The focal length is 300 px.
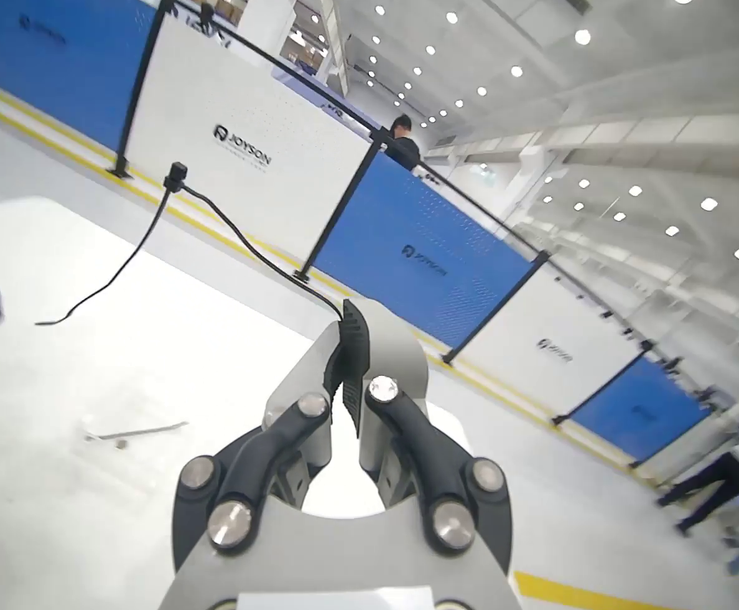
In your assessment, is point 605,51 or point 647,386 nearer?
point 647,386

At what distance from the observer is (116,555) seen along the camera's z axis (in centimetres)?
21.5

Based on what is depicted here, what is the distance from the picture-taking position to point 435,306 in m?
2.46

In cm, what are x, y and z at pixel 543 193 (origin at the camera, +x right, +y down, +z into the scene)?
(283.8, -177.2, 502.3)

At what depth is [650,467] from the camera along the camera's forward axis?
3309mm

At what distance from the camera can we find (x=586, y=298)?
2478 millimetres

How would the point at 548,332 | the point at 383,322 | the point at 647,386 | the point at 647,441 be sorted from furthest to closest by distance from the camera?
the point at 647,441, the point at 647,386, the point at 548,332, the point at 383,322

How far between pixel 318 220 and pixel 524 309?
180.6 centimetres

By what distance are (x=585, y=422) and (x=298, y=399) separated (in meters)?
3.90

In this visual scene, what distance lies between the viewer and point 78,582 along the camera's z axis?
0.19 metres

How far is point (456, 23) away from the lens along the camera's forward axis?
161.48 inches

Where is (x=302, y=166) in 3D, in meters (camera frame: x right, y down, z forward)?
(-0.463, -0.871, 1.944)

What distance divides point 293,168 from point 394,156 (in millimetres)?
669

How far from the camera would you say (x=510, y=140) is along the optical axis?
5.24 metres

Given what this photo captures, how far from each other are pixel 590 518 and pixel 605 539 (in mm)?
144

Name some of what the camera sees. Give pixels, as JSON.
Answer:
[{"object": "zip tie", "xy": [240, 236]}, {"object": "clear bag", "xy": [134, 433]}]

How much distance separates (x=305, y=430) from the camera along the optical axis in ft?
0.24

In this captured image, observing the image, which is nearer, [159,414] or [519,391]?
[159,414]
